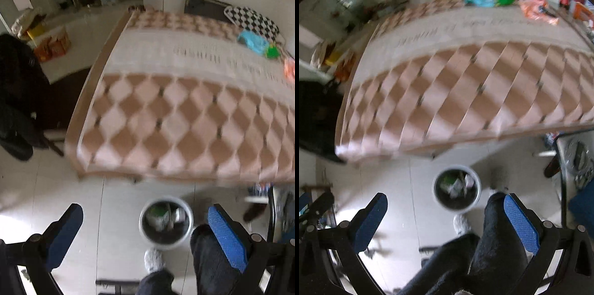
For this image, determine the depth of pixel (x=142, y=195). Measure in cm.
96.1

which is nearer, the bed near (x=194, y=129) or pixel (x=81, y=200)
bed near (x=194, y=129)

So how far away from us is pixel (x=239, y=162) in this picture? Measure in cm.
28.1

Estimate depth: pixel (x=27, y=221). Measure in cm.
88.1

How much is the distance from pixel (x=144, y=144) to the bed near (x=194, y=129)? Measure in cm.
9.9

Of pixel (x=33, y=179) and pixel (x=144, y=144), which one is farther from the camera?
pixel (x=33, y=179)

